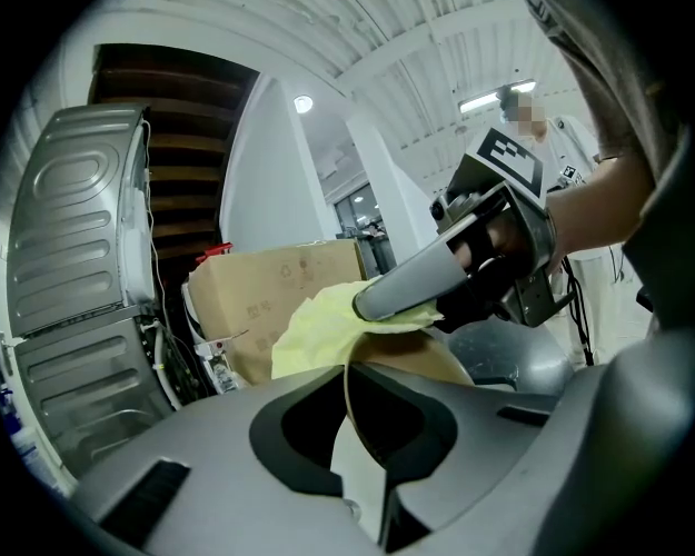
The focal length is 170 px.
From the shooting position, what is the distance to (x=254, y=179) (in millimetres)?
1125

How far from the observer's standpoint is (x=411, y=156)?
2.66 meters

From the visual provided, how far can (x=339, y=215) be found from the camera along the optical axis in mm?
5697

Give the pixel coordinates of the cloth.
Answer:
(318, 333)

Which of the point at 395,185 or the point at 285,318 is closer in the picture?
the point at 285,318

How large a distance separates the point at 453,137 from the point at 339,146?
7.987ft

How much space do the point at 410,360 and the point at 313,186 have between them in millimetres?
939

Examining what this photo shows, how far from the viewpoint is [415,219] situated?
4.698 ft

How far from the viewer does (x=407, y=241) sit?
1.39 metres

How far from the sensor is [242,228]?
137.9 centimetres

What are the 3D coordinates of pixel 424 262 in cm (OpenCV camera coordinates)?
(4.5, -0.9, 9.2)

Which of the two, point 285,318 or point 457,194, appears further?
point 285,318

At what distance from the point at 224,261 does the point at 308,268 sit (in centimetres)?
21.8

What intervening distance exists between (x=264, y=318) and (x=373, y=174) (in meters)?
1.57

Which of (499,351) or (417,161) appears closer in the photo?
(499,351)

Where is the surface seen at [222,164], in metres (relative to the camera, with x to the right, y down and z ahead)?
(-1.112, -1.011, 1.119)

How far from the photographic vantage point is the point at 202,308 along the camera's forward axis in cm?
35.9

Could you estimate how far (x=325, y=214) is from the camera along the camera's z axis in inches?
34.08
